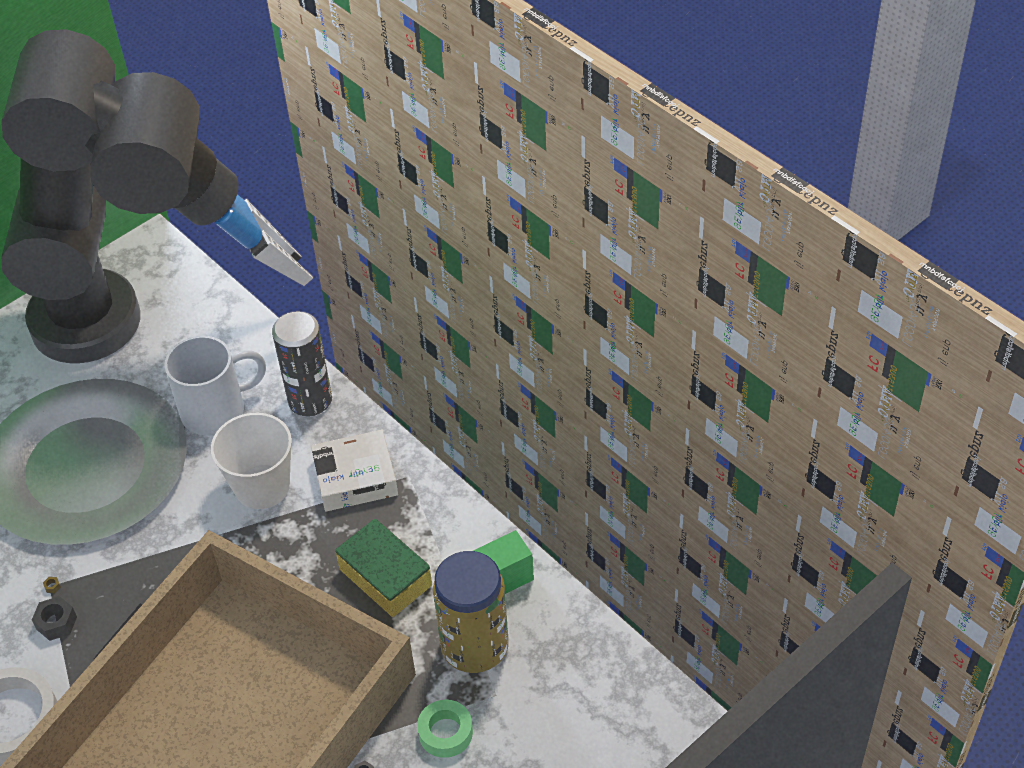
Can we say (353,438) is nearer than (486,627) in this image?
No

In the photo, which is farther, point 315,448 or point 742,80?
point 742,80

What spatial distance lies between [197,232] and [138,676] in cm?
189.5

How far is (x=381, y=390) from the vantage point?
258.8 cm

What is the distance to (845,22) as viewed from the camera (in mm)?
3852

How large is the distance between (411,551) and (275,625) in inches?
6.49

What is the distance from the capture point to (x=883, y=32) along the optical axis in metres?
3.016

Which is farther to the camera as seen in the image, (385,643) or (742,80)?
(742,80)

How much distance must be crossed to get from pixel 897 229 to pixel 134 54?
1.817 meters

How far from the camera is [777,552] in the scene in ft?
6.259

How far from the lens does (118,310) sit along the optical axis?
6.630 ft

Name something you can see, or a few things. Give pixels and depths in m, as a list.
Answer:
- cup (253, 454): 1.885 m
- sponge (384, 567): 1.759 m

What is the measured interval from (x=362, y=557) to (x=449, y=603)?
7.07 inches

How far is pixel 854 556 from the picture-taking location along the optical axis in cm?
178.3

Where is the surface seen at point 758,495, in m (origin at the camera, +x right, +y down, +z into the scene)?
(0.280, 0.127, 1.868)

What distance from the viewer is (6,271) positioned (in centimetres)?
190.1

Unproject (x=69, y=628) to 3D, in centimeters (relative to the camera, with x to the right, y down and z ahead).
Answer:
(-47.4, 26.2, 176.2)

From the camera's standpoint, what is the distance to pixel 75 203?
1.856 meters
